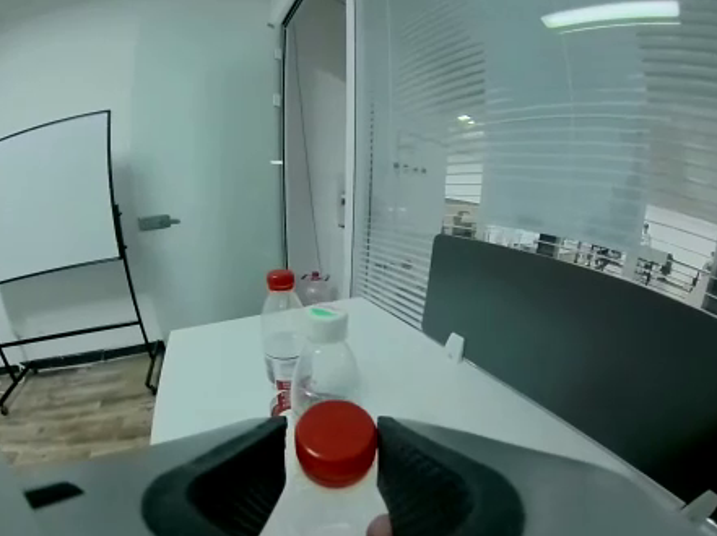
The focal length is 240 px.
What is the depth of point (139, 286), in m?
1.363
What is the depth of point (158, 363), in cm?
158.3
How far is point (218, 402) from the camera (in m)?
0.377
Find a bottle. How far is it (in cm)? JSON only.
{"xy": [327, 371], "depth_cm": 18.1}
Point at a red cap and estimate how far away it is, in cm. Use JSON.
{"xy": [334, 431], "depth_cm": 10.0}
